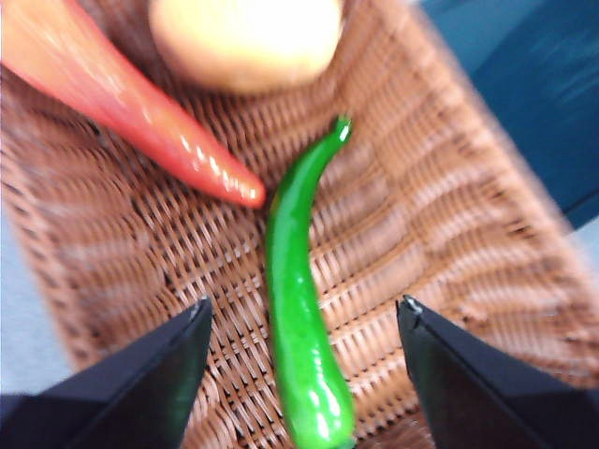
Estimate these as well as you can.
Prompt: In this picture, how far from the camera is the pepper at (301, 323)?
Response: The depth is 0.199 meters.

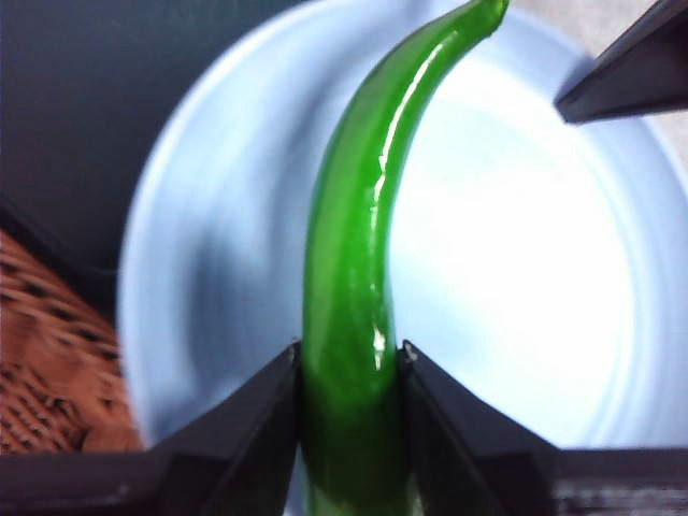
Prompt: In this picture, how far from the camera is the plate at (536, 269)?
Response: The depth is 0.204 meters.

